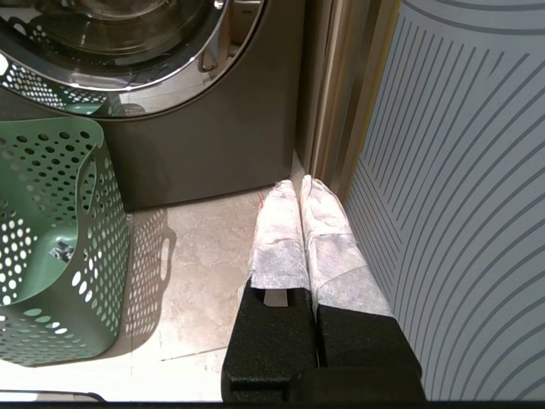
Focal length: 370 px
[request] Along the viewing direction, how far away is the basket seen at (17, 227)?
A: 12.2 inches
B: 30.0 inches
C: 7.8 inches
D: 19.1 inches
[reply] B
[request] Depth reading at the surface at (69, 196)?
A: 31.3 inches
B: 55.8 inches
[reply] A
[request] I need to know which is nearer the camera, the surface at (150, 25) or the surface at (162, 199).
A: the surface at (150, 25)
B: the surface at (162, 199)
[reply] A
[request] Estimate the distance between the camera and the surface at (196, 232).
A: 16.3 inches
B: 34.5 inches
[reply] B
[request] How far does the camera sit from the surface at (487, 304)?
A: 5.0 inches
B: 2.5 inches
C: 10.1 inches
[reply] C
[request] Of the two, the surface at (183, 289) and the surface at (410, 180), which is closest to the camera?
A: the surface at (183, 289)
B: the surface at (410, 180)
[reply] B
